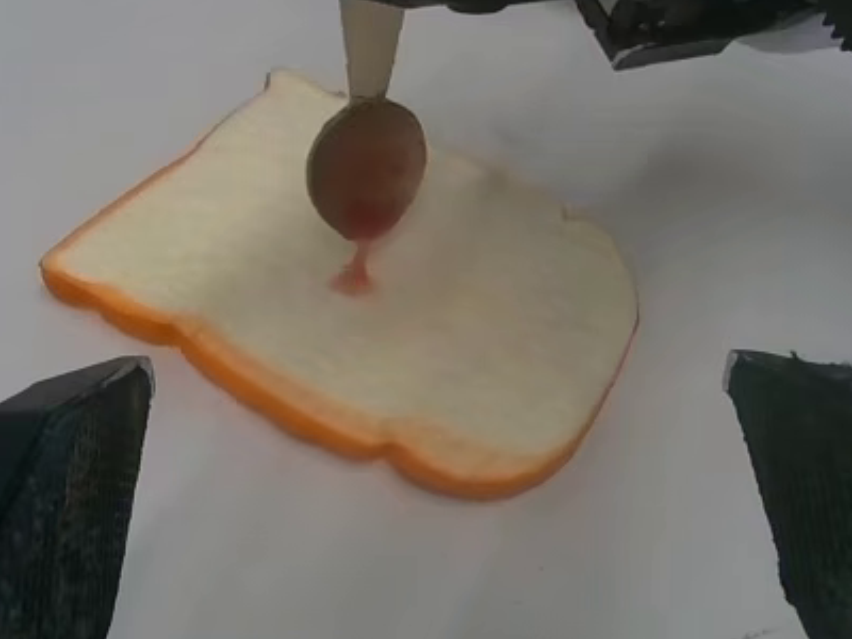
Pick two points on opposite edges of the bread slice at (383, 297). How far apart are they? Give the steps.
Real span: about 14.2 cm
Opposite edges: (144, 183), (601, 401)
Span in the image = sqrt((601 - 144)^2 + (401 - 183)^2) = 506 px
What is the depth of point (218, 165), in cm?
25.8
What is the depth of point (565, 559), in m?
0.19
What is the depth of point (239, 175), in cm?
25.6
